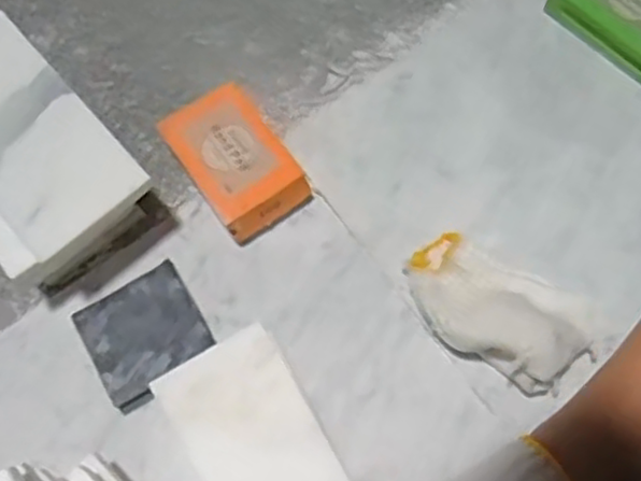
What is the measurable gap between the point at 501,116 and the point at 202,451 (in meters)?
0.30

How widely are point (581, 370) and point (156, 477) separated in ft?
0.89

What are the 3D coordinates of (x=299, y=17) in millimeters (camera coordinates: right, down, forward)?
(-15, -167, 554)

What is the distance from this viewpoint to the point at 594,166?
496 millimetres

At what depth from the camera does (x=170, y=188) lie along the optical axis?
1.692ft

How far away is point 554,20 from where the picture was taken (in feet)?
1.72

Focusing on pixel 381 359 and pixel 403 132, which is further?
pixel 403 132

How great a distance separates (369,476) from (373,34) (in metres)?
0.31

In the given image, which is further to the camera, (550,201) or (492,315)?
(550,201)

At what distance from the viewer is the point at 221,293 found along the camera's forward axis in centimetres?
48.4

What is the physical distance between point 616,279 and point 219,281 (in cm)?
26.4

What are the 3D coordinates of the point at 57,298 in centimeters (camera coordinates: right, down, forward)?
(-16.8, 3.8, 49.2)

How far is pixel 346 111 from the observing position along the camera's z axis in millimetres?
521

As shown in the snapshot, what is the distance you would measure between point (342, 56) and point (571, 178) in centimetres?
18.7

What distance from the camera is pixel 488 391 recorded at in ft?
1.49

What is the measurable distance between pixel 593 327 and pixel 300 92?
261 millimetres

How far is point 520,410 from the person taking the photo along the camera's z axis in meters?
0.45

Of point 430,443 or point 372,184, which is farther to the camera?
point 372,184

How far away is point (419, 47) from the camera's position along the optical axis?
53.1 cm

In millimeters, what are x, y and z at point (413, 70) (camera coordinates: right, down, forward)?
(67, -122, 523)

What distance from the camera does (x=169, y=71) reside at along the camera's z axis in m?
0.55
